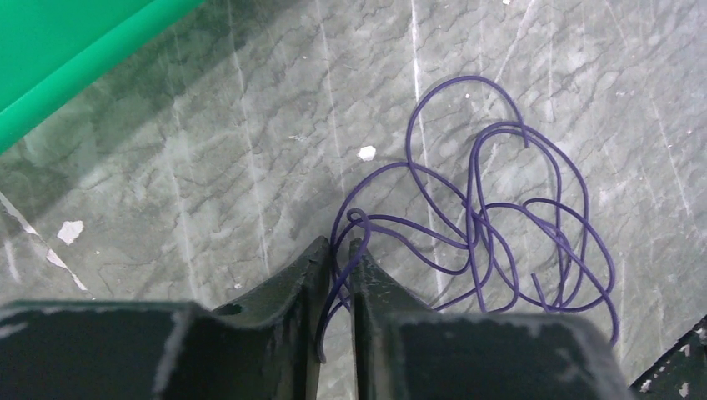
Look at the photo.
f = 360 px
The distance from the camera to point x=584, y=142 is 7.5 inches.
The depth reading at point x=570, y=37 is 7.1 inches.
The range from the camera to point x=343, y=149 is 5.9 inches.
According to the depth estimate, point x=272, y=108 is 5.5 inches from the camera.
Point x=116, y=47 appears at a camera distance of 3.7 inches.
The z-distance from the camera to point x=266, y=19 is 5.3 inches.
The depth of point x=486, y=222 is 7.0 inches.
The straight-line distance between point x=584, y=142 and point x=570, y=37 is 2.1 inches.
